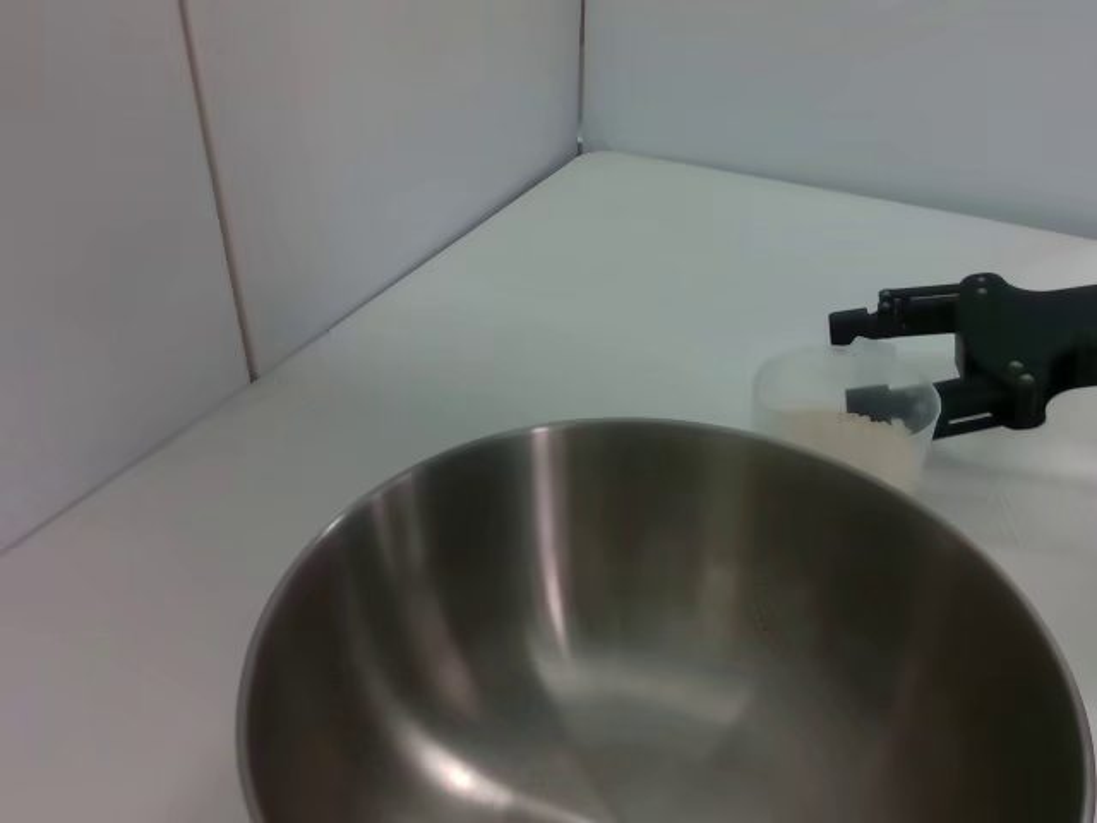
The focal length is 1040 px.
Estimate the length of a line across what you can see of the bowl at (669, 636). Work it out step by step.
Real span ~ 21.9 cm
Edges: (261, 621), (1041, 621)
Span in the image = 1041 - 261 = 780 px
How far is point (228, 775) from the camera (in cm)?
36.0
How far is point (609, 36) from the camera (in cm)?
78.5
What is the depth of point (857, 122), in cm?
72.2
